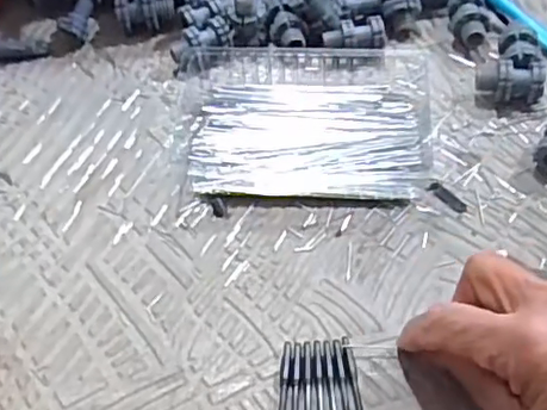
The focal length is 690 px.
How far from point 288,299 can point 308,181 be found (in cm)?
7.3

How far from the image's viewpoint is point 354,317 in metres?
0.323

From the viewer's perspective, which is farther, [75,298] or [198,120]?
[198,120]

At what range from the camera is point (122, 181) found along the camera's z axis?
0.386m

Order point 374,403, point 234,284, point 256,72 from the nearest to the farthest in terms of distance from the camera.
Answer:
point 374,403
point 234,284
point 256,72

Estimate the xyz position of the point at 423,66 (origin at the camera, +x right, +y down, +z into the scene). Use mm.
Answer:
(94, -87, 426)

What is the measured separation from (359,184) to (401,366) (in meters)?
0.107

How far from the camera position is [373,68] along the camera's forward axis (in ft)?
1.399

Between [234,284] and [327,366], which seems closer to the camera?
[327,366]

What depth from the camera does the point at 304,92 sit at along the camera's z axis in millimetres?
413

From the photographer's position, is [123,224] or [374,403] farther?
[123,224]

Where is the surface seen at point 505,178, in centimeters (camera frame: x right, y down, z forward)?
(12.6, -1.4, 36.6)

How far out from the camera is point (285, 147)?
1.278ft

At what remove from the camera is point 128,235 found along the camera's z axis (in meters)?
0.362

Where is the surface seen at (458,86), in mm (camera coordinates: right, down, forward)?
(112, -72, 412)

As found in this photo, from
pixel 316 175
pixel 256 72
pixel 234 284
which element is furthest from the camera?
pixel 256 72

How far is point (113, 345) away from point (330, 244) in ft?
0.381

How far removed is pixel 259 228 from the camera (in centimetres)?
36.0

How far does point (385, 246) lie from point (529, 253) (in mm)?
71

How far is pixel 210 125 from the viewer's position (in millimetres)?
401

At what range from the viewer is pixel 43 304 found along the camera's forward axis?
0.341 meters

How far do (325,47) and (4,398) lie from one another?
26.7 centimetres

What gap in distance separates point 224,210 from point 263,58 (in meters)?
0.119
